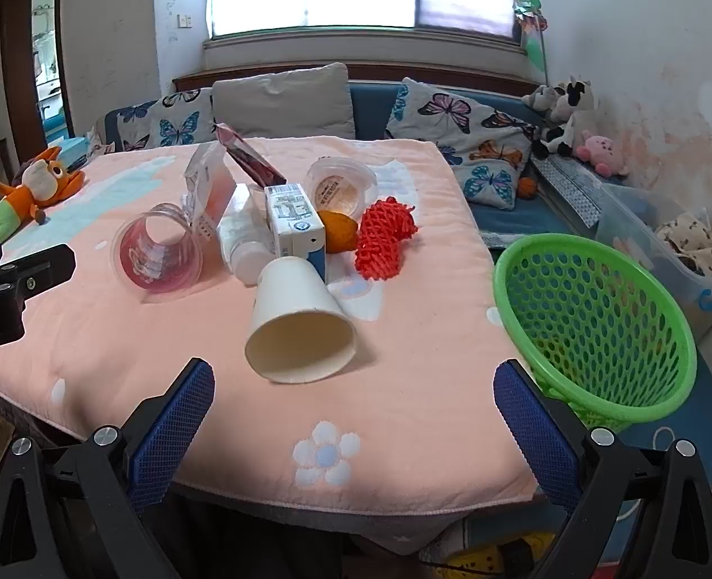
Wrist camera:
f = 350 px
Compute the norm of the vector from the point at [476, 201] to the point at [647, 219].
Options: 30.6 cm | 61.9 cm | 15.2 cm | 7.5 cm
61.9 cm

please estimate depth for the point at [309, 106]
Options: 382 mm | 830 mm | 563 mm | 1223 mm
1223 mm

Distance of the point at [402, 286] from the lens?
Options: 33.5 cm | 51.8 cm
33.5 cm

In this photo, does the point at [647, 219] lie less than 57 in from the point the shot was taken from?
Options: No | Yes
Yes

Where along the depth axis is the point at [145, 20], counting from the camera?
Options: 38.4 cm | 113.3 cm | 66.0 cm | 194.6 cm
113.3 cm

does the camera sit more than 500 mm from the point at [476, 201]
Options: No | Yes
Yes

